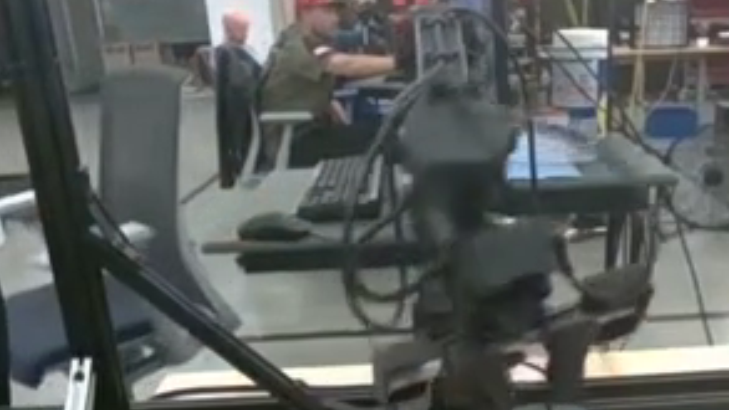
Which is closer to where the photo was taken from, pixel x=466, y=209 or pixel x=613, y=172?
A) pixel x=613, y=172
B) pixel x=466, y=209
B
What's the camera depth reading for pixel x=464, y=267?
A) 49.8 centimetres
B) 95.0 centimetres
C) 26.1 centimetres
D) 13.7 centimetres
A
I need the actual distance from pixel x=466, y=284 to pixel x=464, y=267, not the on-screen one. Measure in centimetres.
1.1 centimetres
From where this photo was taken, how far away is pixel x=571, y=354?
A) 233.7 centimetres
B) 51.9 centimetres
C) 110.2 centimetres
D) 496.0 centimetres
B
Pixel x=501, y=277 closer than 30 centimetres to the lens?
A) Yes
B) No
B
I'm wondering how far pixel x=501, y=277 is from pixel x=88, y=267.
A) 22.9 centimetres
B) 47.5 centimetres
B
